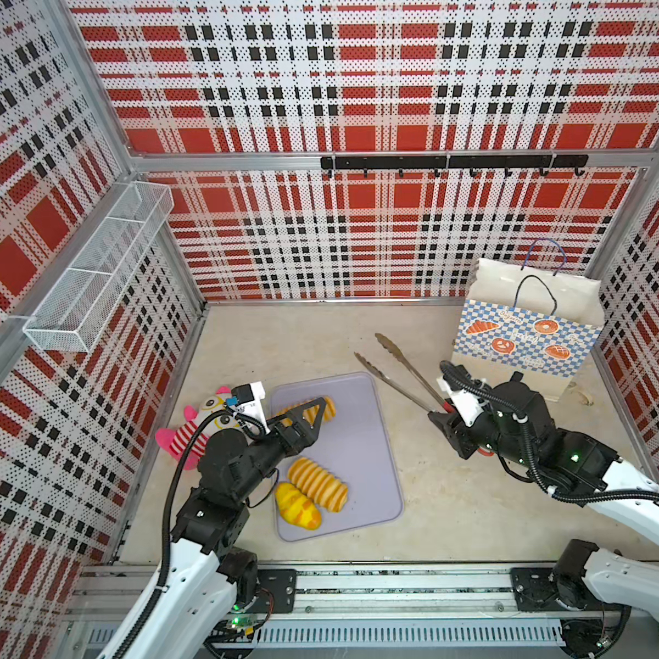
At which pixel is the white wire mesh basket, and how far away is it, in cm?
(72, 317), 69.2 cm
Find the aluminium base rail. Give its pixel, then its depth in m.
(342, 611), 0.739 m
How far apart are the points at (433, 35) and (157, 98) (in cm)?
56.1
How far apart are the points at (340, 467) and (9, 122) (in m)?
0.844
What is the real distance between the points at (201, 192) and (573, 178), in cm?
90.6
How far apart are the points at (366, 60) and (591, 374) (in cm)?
91.5
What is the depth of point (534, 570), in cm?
76.4
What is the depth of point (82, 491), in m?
0.783
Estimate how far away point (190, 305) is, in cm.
123.1
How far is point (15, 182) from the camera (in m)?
0.640
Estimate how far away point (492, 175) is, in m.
0.967
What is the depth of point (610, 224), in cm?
105.6
